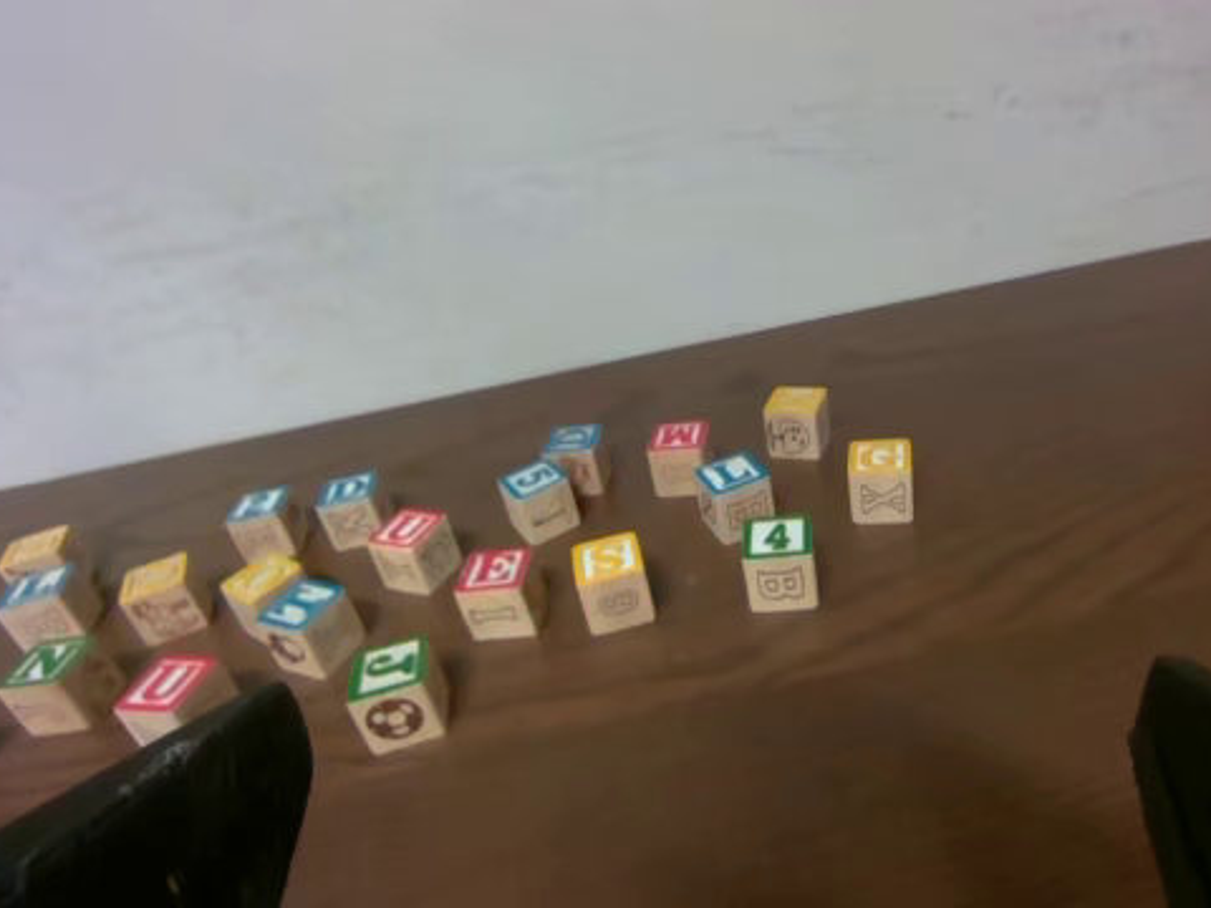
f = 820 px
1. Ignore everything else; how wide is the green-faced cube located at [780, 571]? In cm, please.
approx. 2.9 cm
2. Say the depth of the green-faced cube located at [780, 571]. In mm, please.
approx. 350 mm
